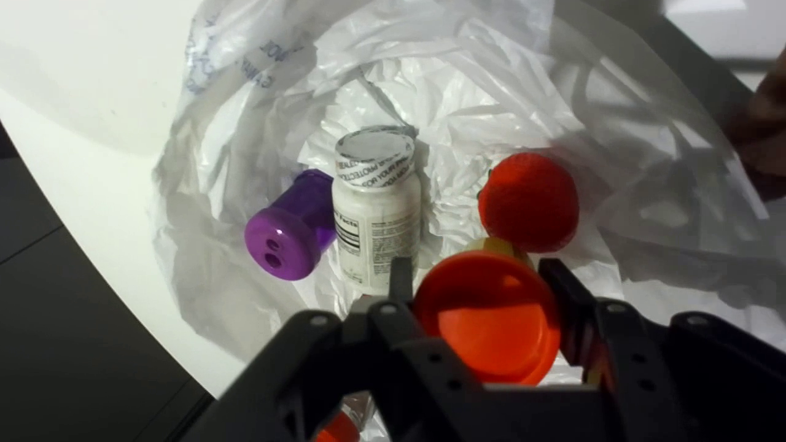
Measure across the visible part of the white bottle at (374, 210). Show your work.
True size ~ 4.4 cm
Edge pixels: (333, 210), (420, 210)
Size in the image = 420 - 333 = 87 px
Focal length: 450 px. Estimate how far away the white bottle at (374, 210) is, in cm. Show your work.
Distance from the camera = focal length * true size / size in the image = 450 * 4.4 / 87 = 22.8 cm
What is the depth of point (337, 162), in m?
0.216
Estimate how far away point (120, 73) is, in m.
0.310
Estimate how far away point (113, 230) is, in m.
0.451
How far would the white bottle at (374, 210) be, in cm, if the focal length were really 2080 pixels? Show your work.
Distance from the camera = focal length * true size / size in the image = 2080 * 4.4 / 87 = 105.2 cm
